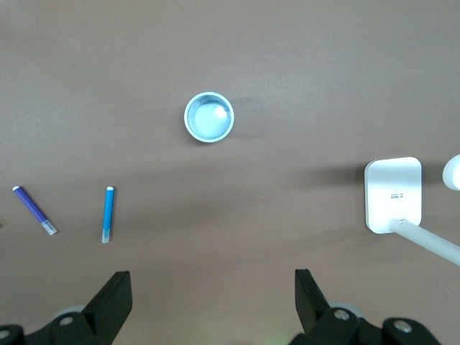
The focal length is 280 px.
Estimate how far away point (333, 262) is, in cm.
65.2
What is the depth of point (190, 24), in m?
0.564
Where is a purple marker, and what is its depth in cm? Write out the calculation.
Pixel: (34, 209)
Opposite edges: (15, 186), (54, 233)
Span in pixels = √((54 − 15)² + (233 − 186)²) = 61 px
Physical span ≈ 13.3 cm
Distance from the camera = focal length × physical span / span in pixels = 280 × 13.3 / 61 = 61.0 cm
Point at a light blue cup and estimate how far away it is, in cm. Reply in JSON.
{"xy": [188, 118], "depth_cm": 52.4}
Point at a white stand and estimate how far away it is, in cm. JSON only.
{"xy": [392, 194], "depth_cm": 60.4}
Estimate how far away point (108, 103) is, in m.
0.592
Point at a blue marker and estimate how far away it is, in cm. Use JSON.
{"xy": [108, 213], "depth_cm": 62.0}
